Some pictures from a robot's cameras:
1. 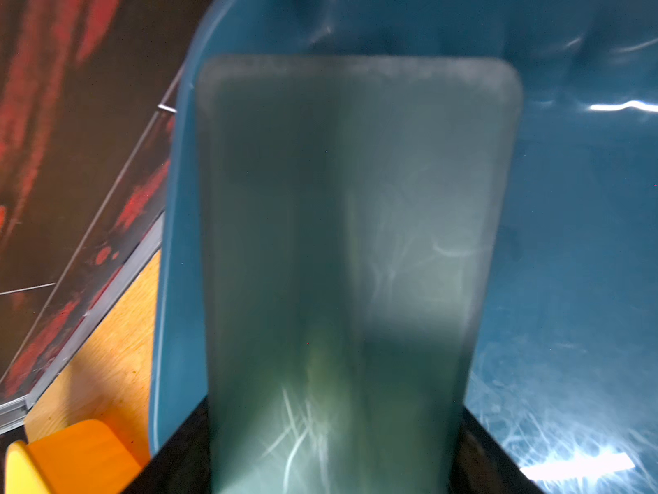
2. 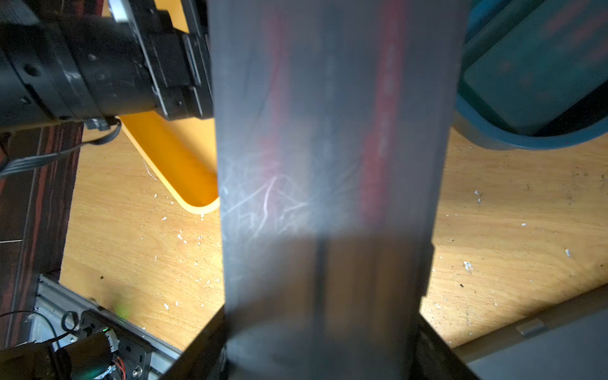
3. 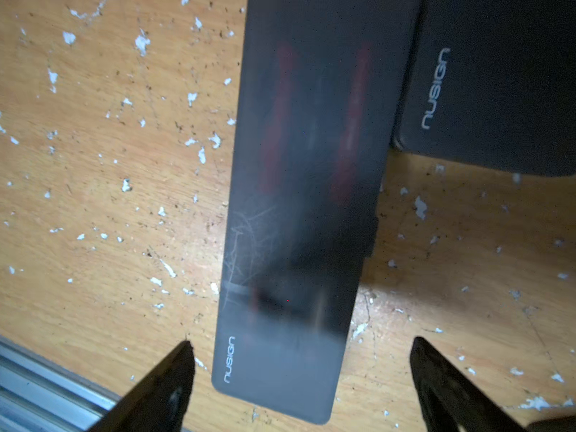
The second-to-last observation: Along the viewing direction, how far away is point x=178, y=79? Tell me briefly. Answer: The depth is 141 millimetres.
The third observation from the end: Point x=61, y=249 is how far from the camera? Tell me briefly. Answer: That's 225 millimetres.
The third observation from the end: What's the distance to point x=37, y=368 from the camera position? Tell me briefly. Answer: About 394 millimetres from the camera.
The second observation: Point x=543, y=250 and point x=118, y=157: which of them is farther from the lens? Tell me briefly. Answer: Point x=118, y=157, I'd say.
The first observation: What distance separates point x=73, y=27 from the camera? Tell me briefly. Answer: That's 119 millimetres.
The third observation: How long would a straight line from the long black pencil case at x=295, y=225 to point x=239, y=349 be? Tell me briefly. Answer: Straight line: 70 millimetres.
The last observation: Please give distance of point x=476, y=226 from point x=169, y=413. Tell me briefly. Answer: Somewhere around 150 millimetres.
